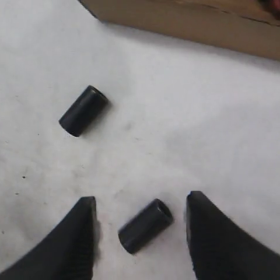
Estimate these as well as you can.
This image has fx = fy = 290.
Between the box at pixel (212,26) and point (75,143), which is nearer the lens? the box at pixel (212,26)
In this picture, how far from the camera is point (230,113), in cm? ~17.9 cm
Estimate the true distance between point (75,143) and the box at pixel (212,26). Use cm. ~11.6 cm
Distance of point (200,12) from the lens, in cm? ~13.4 cm
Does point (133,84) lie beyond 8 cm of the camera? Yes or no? yes
